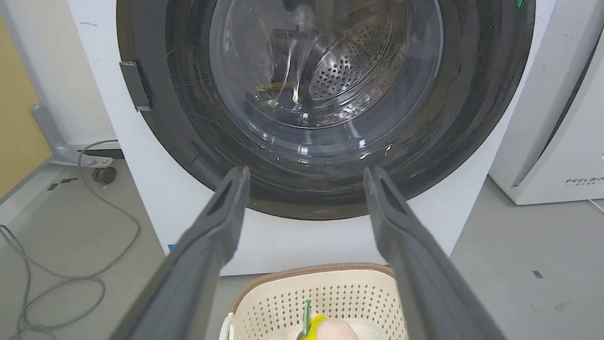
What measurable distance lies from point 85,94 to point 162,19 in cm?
80.2

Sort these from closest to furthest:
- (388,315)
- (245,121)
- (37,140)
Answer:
(245,121)
(388,315)
(37,140)

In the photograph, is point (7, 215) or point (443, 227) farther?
point (7, 215)

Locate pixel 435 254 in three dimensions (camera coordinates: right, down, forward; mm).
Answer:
(30, 19, 65)

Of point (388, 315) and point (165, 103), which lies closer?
point (165, 103)

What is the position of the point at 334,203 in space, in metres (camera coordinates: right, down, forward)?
(0.054, 0.056, 0.483)

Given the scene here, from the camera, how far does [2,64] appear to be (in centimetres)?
76.6

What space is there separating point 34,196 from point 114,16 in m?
0.908

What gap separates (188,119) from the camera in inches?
15.38

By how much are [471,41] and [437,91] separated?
7.7cm

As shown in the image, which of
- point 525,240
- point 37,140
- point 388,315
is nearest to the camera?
point 388,315

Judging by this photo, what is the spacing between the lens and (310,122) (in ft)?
1.547

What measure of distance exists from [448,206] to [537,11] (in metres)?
0.349

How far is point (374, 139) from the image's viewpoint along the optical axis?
1.537ft

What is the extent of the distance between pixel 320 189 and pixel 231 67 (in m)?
0.228

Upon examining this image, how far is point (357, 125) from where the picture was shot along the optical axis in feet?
1.545

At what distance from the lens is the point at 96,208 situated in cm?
88.0

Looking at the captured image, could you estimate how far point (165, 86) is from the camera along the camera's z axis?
0.362m

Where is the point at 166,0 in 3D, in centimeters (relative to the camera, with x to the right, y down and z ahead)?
(-14.9, -18.5, 31.1)

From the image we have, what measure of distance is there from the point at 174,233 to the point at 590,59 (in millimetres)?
936

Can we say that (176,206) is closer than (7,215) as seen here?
Yes

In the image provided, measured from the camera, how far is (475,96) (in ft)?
1.222

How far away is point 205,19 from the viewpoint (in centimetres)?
34.5
